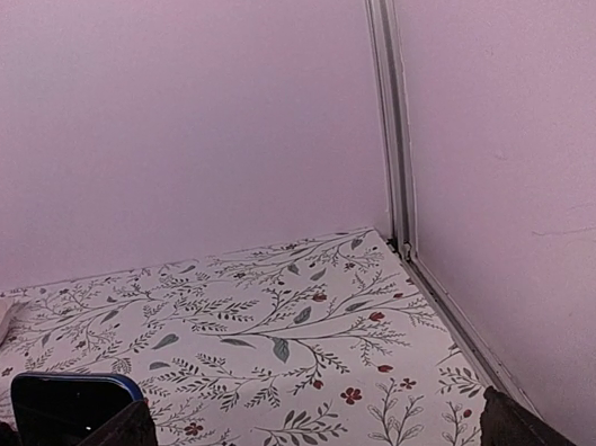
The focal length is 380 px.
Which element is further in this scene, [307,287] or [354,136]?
[354,136]

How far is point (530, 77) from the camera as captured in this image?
0.731ft

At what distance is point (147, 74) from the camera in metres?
0.475

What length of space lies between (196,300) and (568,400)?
40.5cm

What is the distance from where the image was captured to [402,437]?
230mm

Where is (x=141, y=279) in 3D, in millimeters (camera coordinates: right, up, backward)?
(-230, -83, -529)

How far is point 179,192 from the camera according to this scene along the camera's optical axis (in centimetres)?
53.4

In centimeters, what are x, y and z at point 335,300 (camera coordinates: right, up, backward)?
(4.0, -8.3, -40.7)

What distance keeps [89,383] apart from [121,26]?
0.491 meters

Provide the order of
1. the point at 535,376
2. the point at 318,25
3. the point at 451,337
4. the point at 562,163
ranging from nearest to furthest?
the point at 562,163 → the point at 535,376 → the point at 451,337 → the point at 318,25

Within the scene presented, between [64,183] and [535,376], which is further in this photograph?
[64,183]

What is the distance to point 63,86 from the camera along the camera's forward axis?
0.465m

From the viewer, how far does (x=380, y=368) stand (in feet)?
0.983

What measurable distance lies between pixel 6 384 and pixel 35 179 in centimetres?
32.0

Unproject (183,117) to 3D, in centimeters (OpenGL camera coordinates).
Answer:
(-15.9, 14.5, -50.0)

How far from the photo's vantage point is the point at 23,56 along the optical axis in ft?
1.445

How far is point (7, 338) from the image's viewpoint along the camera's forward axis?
0.414 m

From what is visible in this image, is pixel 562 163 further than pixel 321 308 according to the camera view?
No

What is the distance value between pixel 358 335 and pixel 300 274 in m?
0.145

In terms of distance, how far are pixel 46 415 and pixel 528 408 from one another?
1.147 feet

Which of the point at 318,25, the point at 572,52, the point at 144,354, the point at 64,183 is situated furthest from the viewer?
the point at 64,183

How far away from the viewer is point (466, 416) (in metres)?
0.233

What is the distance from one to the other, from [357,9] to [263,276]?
381 mm
